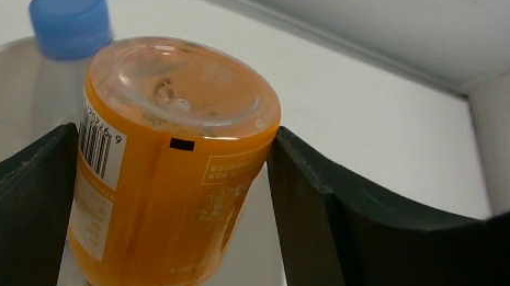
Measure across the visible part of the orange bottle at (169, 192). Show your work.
Real size ~ 5.1 cm
Edges: (76, 182), (244, 201)
Size in the image = sqrt((244 - 76)**2 + (201 - 182)**2) = 169 px
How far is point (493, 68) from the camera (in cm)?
77.2
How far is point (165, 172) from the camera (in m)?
0.11
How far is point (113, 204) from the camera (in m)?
0.12
